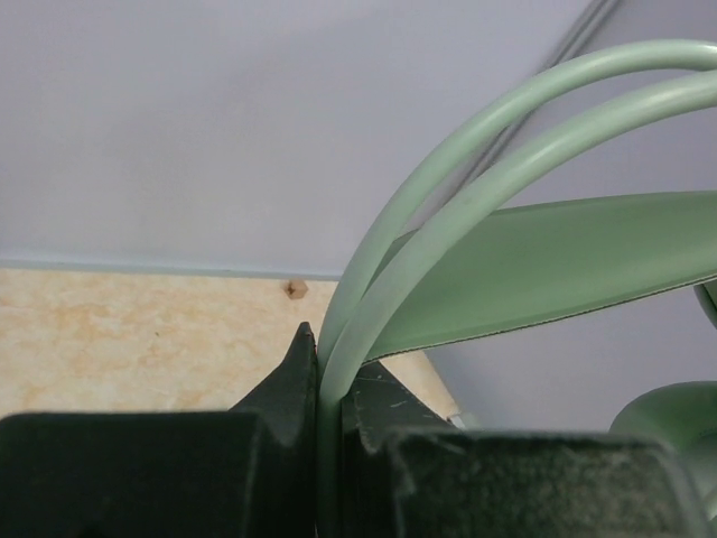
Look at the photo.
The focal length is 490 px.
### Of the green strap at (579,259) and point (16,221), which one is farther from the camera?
point (16,221)

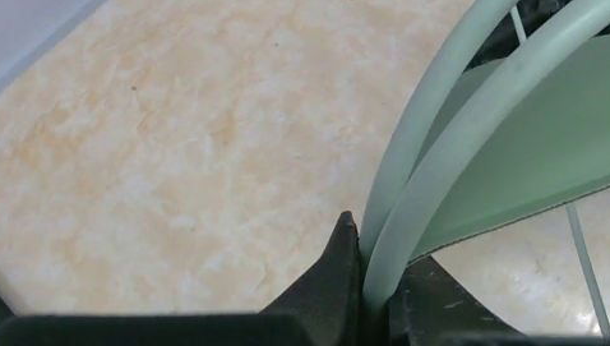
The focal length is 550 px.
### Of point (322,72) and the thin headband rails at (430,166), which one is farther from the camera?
point (322,72)

